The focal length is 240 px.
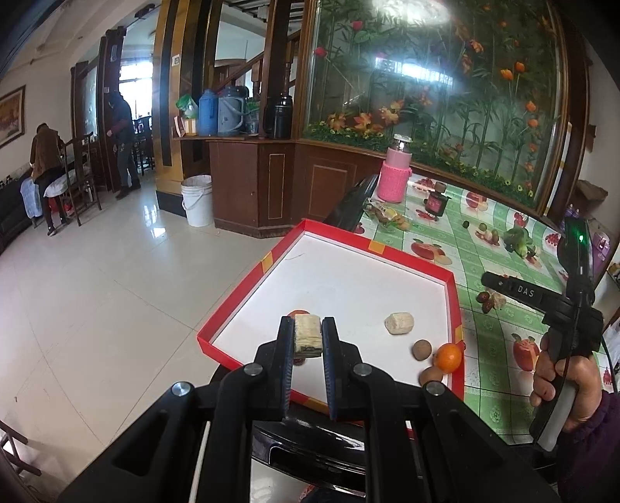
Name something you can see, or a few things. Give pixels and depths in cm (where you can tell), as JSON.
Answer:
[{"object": "red fruit", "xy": [298, 312]}, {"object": "pink-sleeved bottle", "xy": [394, 174], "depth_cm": 56.1}, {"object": "tiled floor", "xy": [116, 290], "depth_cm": 116.2}, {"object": "brown round fruit", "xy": [421, 349], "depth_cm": 22.4}, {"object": "dark jar", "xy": [436, 201], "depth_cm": 56.9}, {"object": "red-rimmed tray", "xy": [248, 286], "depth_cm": 26.5}]

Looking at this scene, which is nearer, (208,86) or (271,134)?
(271,134)

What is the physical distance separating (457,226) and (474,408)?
1.661 ft

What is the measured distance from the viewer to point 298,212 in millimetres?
1694

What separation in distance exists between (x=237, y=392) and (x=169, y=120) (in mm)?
2130

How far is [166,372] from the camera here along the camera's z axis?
849mm

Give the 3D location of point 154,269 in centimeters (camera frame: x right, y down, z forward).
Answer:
(-102.7, 5.4, 136.2)

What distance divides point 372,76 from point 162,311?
182.6cm

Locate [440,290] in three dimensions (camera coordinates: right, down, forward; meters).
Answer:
(0.207, 0.045, 0.333)

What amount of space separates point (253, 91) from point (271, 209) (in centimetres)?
91.5

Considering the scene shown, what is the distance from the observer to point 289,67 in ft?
4.166

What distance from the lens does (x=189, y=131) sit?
147.2 cm

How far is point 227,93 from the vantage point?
3.958 feet

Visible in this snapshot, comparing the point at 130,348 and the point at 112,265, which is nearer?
the point at 130,348

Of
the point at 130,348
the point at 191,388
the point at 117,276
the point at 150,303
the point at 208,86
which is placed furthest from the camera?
the point at 208,86

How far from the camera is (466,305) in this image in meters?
0.317

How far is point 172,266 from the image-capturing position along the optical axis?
1410 millimetres

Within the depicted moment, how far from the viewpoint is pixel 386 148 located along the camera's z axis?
1295 millimetres
